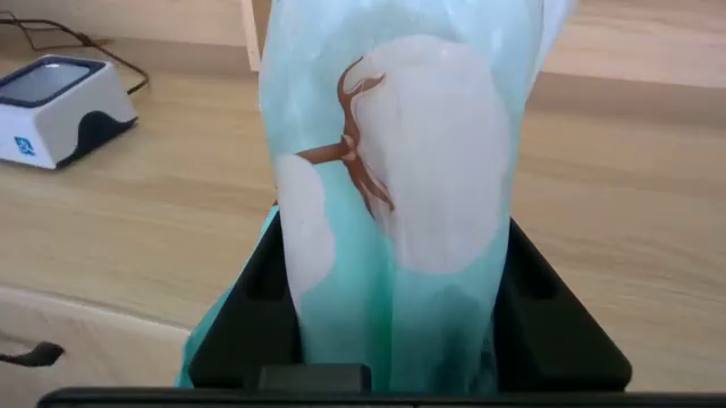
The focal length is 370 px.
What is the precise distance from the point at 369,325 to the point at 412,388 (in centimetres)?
1.7

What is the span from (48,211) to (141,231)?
9.6 centimetres

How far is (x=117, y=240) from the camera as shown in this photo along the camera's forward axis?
0.957 ft

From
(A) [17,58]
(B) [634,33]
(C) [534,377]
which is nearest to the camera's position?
(C) [534,377]

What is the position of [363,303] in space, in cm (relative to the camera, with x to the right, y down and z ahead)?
(0.1, 2.0, 7.7)

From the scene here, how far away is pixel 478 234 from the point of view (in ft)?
0.24

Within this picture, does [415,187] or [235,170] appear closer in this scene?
[415,187]

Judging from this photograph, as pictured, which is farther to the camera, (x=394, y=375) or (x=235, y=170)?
(x=235, y=170)

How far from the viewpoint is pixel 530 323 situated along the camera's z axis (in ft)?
0.24

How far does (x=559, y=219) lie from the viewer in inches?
11.99

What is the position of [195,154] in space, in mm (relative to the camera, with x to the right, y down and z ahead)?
(-168, -55, 379)

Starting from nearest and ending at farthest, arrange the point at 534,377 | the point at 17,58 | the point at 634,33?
the point at 534,377
the point at 634,33
the point at 17,58

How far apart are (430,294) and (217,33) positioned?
677 mm

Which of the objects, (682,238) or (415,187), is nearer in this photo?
(415,187)

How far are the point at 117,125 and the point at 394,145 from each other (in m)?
0.43

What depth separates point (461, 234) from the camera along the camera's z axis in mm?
72

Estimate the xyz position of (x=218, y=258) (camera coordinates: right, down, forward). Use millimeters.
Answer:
(-105, 38, 275)

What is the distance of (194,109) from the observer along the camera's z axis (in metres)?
0.45

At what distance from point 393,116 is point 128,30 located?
0.79m

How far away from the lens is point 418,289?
0.07 metres

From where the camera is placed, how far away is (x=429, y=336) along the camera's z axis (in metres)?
0.08

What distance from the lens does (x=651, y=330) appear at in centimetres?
22.5
